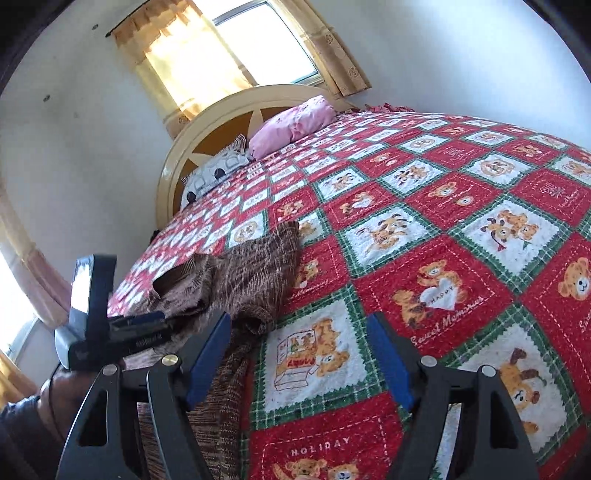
point 166,234–the cream arched headboard seen at 222,107 distance: 103.9 centimetres
pixel of the bedspread: 443,222
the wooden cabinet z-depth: no wooden cabinet visible
point-to-point distance point 184,74–the grey patterned pillow seen at 218,170: 96.6 centimetres
pink pillow pixel: 292,126
